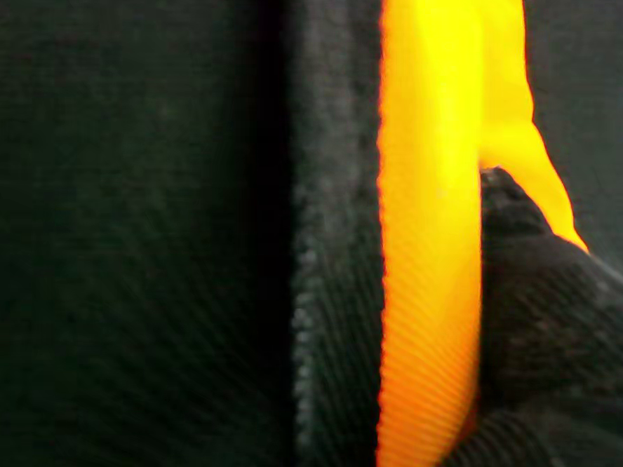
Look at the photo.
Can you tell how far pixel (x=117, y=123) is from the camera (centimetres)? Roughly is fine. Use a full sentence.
Along the camera's viewing axis, pixel (x=117, y=123) is 7 cm out.
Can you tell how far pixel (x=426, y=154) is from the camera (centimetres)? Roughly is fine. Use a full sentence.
Along the camera's viewing axis, pixel (x=426, y=154) is 8 cm out.
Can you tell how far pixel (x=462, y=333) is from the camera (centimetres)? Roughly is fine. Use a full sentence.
Along the camera's viewing axis, pixel (x=462, y=333) is 8 cm out.
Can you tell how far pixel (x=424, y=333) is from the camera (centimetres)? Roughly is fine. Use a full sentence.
Along the camera's viewing axis, pixel (x=424, y=333) is 8 cm out.
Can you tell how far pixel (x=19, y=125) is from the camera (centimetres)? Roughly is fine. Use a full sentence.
Along the camera's viewing axis, pixel (x=19, y=125) is 7 cm out.
